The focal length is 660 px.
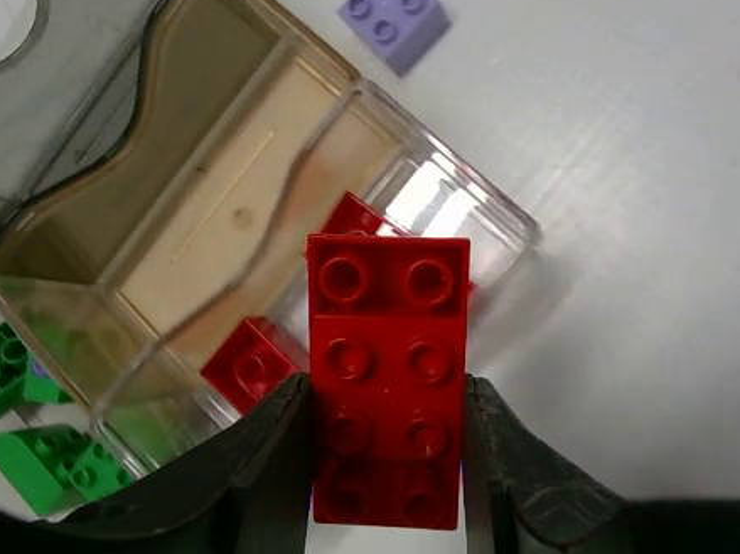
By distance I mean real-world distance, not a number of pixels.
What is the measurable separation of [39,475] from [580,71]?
289mm

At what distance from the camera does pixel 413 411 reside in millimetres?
133

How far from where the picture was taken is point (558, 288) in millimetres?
261

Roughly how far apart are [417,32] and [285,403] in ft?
0.650

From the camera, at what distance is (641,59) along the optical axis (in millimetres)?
258

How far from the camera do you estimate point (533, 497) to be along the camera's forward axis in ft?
0.252

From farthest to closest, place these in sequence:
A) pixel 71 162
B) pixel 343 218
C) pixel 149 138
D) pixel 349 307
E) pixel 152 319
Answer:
pixel 71 162, pixel 152 319, pixel 149 138, pixel 343 218, pixel 349 307

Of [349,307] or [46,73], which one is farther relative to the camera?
[46,73]

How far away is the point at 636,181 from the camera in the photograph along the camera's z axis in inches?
10.02

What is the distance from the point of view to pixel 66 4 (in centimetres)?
30.8

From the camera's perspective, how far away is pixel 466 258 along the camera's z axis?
12.7cm

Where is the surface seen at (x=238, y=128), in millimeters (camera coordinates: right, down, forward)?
(-60, -68, 314)

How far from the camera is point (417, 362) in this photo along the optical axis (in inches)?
5.15

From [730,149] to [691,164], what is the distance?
0.58 inches

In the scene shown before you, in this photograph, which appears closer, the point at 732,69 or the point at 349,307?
the point at 349,307

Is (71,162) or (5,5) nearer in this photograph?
(71,162)

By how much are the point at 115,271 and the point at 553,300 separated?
20.8 centimetres

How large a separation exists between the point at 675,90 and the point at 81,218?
9.79 inches

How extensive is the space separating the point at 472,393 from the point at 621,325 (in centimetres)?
14.7

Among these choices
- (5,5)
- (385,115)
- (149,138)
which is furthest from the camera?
(5,5)

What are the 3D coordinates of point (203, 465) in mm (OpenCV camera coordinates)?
(-23, 26, 92)

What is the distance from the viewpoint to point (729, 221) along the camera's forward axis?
0.793 ft

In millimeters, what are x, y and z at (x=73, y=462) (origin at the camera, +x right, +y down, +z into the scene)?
(-134, 84, 302)
